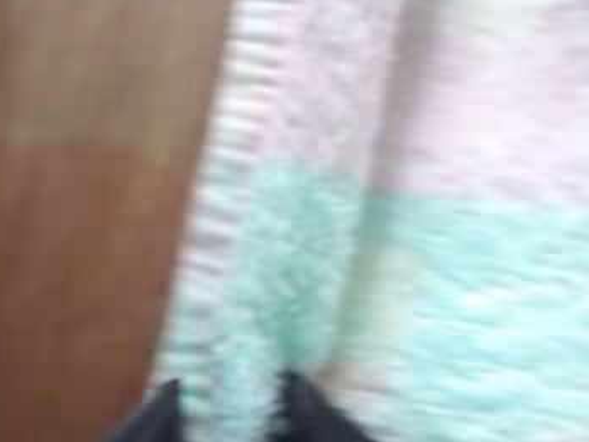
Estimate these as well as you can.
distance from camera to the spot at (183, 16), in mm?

165 mm

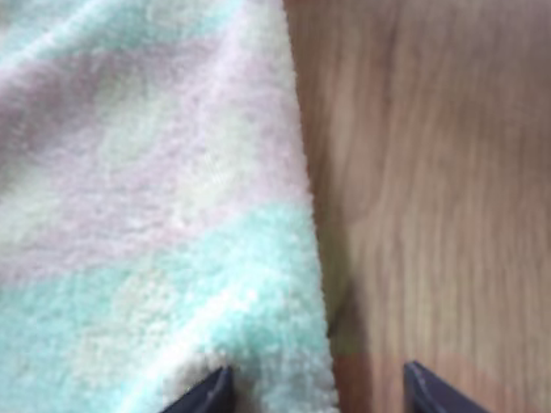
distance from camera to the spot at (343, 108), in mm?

182 mm

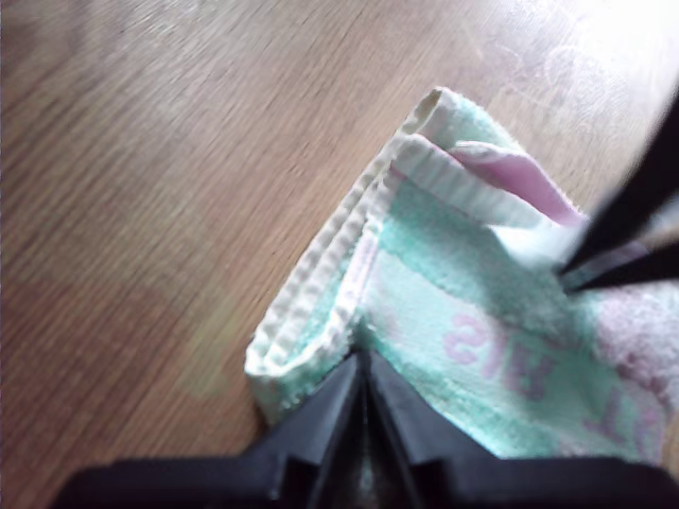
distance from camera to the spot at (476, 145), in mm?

150 mm

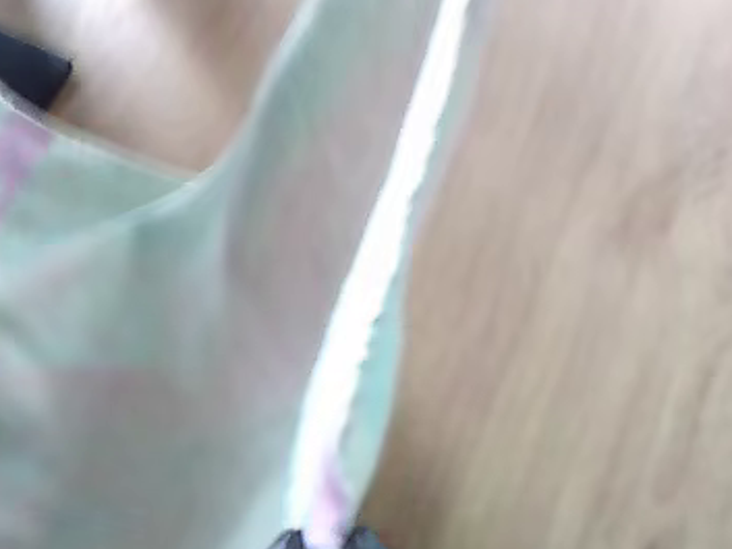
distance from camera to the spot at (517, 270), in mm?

449 mm

